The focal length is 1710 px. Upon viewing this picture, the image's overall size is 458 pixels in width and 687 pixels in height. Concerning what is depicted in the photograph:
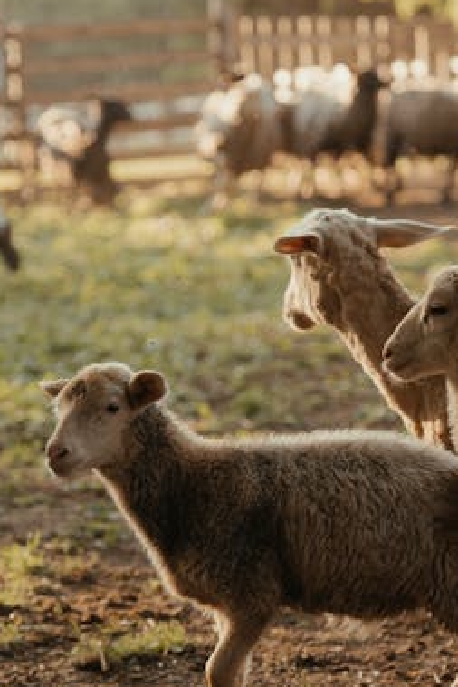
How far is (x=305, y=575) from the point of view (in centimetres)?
504

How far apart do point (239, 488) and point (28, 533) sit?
2.99m

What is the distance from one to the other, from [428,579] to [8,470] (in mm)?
4416

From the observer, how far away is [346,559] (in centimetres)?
499

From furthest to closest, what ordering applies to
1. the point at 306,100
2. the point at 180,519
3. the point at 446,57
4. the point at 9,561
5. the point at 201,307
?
the point at 446,57 > the point at 306,100 > the point at 201,307 > the point at 9,561 > the point at 180,519

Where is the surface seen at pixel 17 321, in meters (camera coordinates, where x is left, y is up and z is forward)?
(1.65, 0.17, 13.23)

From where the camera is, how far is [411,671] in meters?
6.14

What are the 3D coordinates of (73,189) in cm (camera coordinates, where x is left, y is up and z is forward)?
(203, 201, 2222)

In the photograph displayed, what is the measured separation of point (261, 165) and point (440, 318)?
15477mm

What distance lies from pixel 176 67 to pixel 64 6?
25335mm

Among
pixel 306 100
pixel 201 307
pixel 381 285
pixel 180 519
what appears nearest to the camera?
pixel 180 519

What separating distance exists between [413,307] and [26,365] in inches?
240

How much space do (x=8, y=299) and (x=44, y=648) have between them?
816 cm

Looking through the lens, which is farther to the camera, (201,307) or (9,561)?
(201,307)

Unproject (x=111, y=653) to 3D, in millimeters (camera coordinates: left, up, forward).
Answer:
(432, -1137, 6240)

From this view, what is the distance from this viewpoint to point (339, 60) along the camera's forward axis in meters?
25.6

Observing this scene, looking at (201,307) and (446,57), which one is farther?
(446,57)

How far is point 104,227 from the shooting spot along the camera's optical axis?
64.9 feet

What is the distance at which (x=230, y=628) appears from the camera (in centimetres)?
500

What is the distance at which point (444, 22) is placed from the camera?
26.5 m

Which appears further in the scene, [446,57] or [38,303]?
[446,57]

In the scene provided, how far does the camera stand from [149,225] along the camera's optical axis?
19727 millimetres

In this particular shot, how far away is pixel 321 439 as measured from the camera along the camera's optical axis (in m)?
5.31
